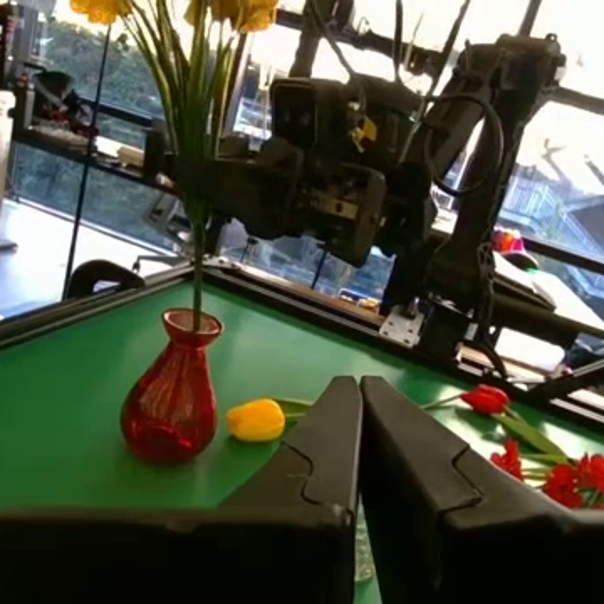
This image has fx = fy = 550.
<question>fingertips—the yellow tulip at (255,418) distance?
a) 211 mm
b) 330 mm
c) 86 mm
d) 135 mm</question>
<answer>b</answer>
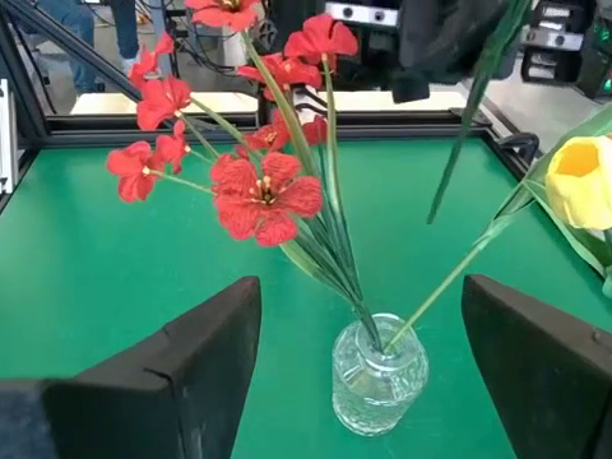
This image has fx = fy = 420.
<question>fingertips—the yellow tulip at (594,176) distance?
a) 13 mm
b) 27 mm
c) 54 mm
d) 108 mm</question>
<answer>d</answer>
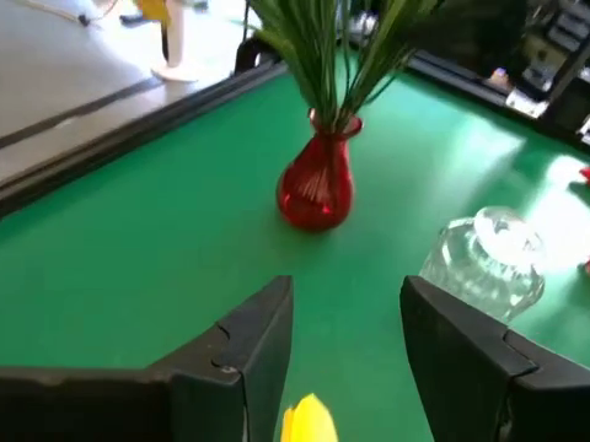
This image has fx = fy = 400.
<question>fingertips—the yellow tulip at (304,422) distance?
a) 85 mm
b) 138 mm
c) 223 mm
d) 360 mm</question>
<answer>b</answer>
